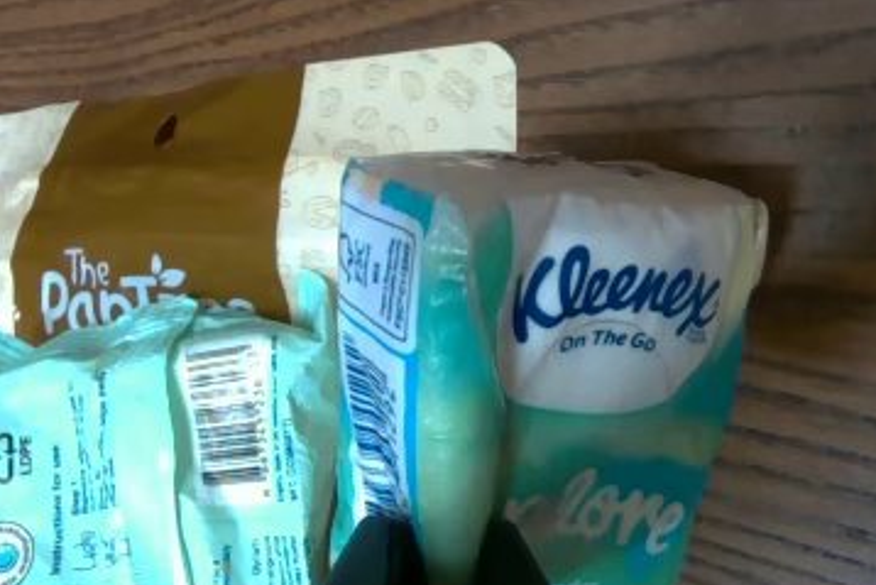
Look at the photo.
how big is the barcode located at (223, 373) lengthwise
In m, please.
~0.026 metres
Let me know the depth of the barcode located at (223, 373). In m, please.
~0.138 metres
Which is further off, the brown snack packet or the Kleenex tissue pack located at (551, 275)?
the brown snack packet
